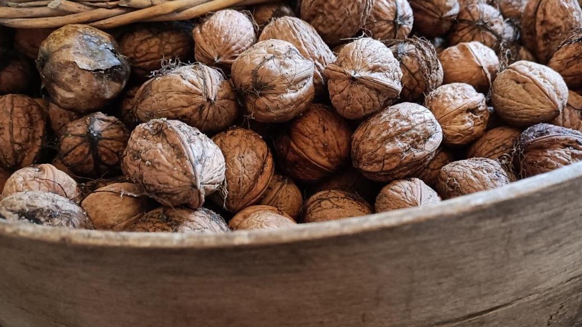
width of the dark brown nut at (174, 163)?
31 millimetres or so.
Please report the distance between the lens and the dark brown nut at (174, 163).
Somewhere near 240 millimetres.
